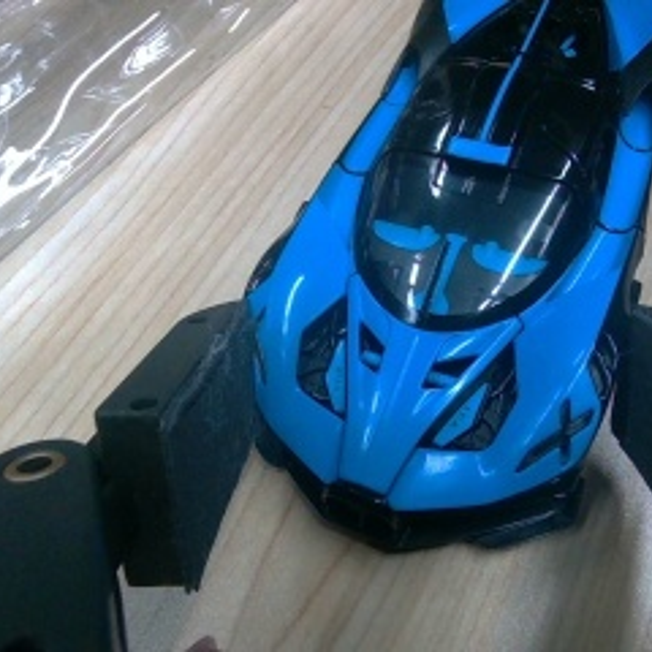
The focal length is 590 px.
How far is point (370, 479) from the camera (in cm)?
9.6
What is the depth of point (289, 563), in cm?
10.6
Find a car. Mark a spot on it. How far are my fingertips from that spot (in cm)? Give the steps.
Where the fingertips would meet: pixel (433, 365), depth ≈ 11.4 cm
Car: pixel (441, 294), depth ≈ 10.5 cm
Forward = object depth - fingertip depth = 10.5 - 11.4 = -0.9 cm
Right of the fingertips ≈ 0.1 cm
Down from the fingertips ≈ -1.3 cm
Straight-line distance = √(forward² + right² + down²) = √((-0.9)² + 0.1² + (-1.3)²) = 1.6 cm
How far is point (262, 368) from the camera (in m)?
0.09
